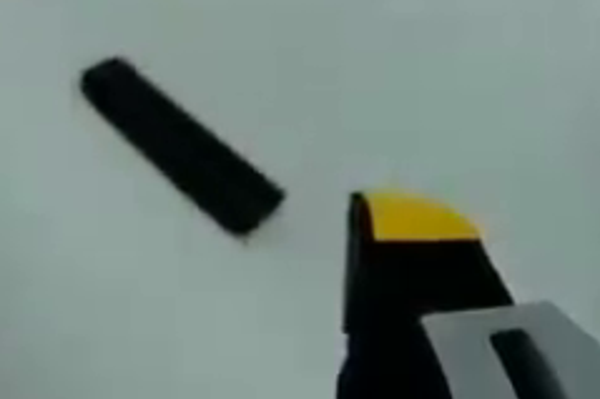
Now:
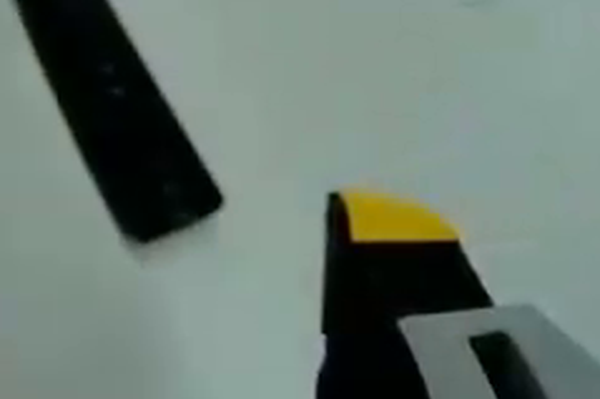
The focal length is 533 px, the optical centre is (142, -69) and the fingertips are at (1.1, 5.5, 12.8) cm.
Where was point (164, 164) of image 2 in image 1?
[214, 171]
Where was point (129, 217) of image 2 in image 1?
[221, 216]
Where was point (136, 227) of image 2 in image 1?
[229, 222]
